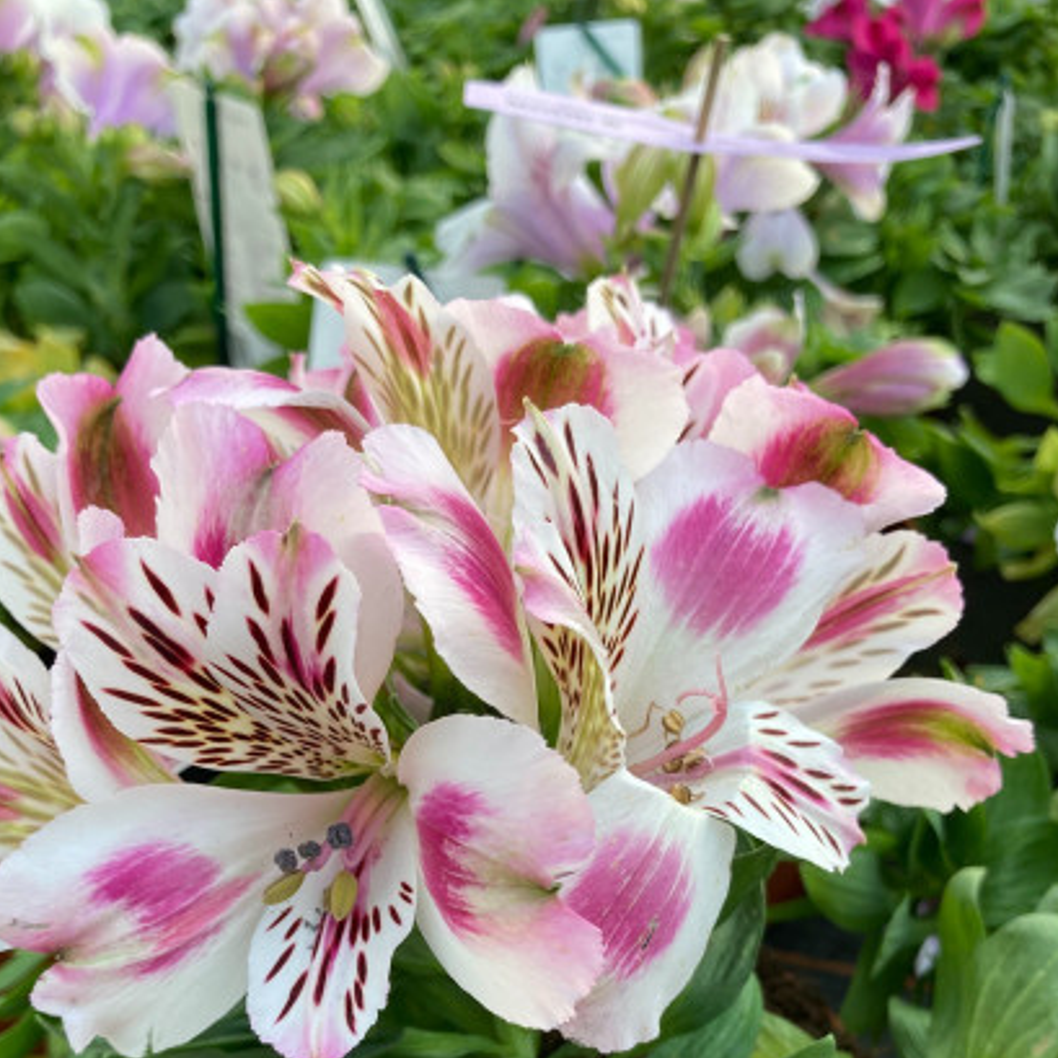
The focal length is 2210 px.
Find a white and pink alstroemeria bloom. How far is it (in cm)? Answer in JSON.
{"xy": [285, 852], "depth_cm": 28.5}
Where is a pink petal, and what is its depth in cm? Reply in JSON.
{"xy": [148, 906], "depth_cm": 27.8}
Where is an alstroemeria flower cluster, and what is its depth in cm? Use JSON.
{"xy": [334, 673], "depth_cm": 26.9}
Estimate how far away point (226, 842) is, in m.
0.286
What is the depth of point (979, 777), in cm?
30.7
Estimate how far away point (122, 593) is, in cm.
26.3
